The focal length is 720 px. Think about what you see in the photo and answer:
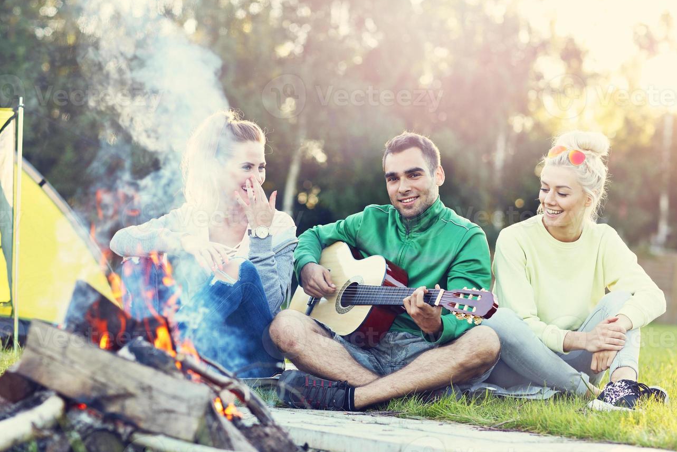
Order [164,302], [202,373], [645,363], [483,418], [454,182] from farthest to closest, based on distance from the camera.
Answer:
[454,182], [645,363], [164,302], [483,418], [202,373]

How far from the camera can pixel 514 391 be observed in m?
3.56

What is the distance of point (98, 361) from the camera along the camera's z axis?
212cm

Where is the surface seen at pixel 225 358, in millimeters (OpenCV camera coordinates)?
(-570, 670, 3640)

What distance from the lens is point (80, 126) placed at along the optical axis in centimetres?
1324

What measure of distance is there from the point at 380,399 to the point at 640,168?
22.0 meters

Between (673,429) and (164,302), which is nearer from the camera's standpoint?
(673,429)

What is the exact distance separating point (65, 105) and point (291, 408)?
12.0 metres

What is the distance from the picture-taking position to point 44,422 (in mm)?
2082

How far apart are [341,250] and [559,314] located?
1.20 m

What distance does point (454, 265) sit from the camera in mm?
3574

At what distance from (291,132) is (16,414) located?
12.7 m

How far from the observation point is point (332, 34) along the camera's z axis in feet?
50.9

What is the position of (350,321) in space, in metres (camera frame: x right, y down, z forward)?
(0.06, 0.48, 3.67)

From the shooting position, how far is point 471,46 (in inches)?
646

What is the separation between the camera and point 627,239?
72.0ft

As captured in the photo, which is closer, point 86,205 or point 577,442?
point 577,442

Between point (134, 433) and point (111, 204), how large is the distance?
8.07 meters

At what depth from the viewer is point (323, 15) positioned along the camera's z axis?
1562cm

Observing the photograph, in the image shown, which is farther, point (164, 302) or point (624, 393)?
point (164, 302)

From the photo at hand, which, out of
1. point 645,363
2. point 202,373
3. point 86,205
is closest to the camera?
point 202,373

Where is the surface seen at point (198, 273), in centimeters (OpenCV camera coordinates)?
(-74, 25, 381)

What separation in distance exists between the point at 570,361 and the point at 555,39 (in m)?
14.9
